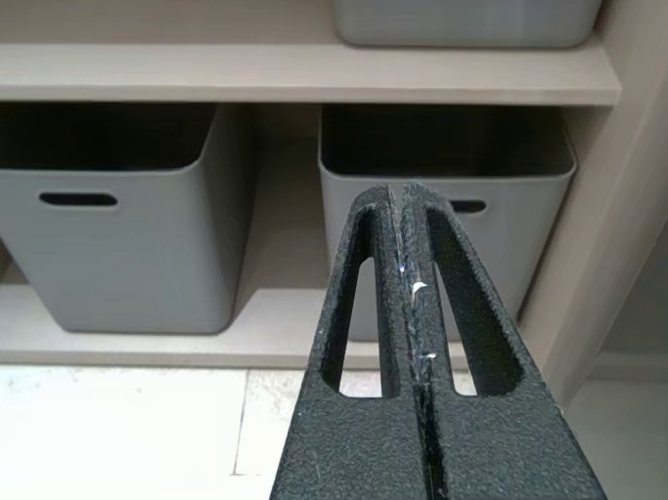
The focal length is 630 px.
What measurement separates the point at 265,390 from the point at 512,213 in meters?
0.398

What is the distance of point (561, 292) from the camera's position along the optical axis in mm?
684

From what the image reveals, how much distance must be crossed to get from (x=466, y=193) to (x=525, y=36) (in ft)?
0.520

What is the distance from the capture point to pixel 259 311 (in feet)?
2.892

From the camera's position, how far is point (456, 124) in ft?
2.789

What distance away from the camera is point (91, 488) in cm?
75.2

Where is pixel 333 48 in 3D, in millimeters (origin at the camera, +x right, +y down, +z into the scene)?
(-2, -185, 571)

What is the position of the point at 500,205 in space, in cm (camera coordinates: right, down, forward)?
(16.7, -4.6, 64.0)

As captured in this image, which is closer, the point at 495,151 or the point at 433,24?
the point at 433,24

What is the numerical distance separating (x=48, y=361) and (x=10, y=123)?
325 millimetres

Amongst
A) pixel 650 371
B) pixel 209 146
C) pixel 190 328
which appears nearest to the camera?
pixel 650 371

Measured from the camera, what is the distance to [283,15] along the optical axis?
1.999 feet

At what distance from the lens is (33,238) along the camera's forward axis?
27.53 inches

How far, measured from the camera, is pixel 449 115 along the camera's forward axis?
33.16 inches

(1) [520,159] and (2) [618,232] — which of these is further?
(1) [520,159]

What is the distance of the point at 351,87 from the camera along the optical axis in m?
0.533

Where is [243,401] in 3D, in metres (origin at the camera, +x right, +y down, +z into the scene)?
(-0.118, 0.194, 0.827)

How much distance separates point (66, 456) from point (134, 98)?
47.3 cm

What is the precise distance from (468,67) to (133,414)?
587 millimetres

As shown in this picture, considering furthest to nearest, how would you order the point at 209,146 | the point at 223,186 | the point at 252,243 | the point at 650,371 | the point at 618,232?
the point at 252,243
the point at 223,186
the point at 209,146
the point at 618,232
the point at 650,371

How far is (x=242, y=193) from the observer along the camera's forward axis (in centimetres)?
88.2

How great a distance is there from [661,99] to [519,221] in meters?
0.212

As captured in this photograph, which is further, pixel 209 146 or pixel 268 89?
pixel 209 146
